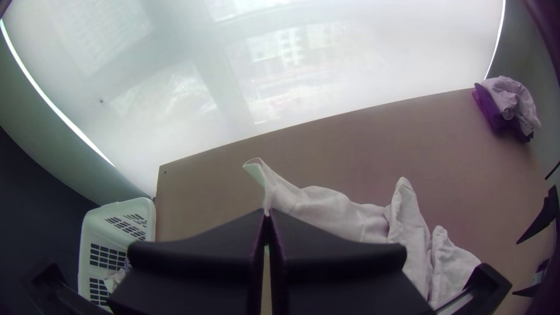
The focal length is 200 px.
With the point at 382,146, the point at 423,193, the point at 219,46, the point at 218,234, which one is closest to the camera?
the point at 218,234

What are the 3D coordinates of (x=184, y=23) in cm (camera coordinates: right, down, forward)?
(-19.5, -32.9, 36.8)

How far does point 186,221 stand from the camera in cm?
37.2

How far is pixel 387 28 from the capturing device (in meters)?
0.44

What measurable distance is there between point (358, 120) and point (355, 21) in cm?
31.6

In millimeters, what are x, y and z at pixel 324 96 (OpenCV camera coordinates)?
(193, -214, 620)

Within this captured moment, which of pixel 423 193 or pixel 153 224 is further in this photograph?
pixel 153 224

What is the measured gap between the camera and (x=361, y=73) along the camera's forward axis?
22.08 inches

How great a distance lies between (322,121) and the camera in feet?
1.41

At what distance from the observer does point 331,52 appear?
0.51 meters

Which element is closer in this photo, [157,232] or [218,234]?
[218,234]

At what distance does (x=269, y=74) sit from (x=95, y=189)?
1.08 metres

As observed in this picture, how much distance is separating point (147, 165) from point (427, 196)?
3.017 ft

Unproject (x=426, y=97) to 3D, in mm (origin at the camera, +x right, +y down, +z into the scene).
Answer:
(430, -171, 392)

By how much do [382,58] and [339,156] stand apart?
0.43 metres

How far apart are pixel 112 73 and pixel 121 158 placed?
0.41 meters

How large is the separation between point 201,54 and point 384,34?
0.55 metres

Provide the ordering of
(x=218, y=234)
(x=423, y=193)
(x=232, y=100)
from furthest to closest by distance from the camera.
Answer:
(x=232, y=100) > (x=423, y=193) > (x=218, y=234)

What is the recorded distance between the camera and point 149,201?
0.40 meters

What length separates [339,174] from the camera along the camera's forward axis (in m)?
0.35

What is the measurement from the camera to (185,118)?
0.60m

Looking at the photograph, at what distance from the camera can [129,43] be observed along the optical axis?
35.5 centimetres
